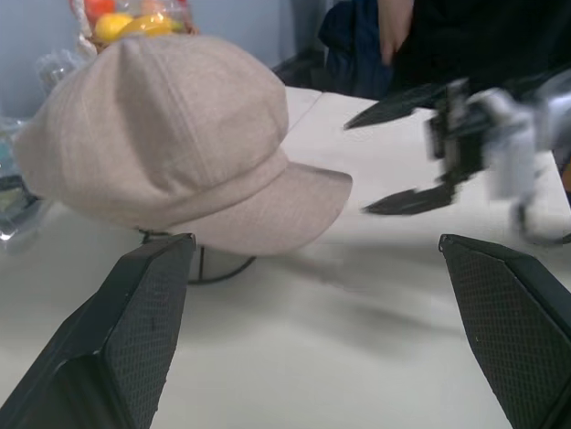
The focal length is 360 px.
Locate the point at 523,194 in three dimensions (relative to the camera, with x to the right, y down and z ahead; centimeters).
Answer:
(16.1, -1.4, 24.2)

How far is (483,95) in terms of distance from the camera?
0.787 ft

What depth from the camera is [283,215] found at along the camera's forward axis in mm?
246

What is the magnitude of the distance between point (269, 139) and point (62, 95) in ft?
0.414

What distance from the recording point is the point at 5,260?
1.202 ft

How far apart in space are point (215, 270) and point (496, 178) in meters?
0.250

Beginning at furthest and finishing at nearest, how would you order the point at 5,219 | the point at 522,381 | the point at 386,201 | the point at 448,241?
the point at 5,219, the point at 386,201, the point at 448,241, the point at 522,381

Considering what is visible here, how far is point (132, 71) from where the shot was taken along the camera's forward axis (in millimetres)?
202

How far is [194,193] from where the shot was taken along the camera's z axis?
0.216 meters

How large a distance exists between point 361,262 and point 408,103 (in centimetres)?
15.8

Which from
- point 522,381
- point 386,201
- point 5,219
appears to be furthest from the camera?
point 5,219

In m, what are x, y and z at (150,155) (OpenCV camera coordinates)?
(-0.078, -0.034, 0.206)

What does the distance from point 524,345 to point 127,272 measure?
0.078 metres

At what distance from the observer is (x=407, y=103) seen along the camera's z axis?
263mm

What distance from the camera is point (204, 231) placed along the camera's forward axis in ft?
0.757

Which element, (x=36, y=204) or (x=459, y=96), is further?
(x=36, y=204)

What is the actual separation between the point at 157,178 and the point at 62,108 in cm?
6.7

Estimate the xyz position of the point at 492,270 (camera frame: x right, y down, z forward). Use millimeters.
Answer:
(45, 12, 77)

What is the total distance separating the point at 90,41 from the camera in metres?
0.596

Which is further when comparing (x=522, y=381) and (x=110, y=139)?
(x=110, y=139)

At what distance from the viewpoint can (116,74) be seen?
0.207 meters

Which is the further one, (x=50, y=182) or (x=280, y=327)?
(x=280, y=327)

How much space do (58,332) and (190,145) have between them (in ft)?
0.489
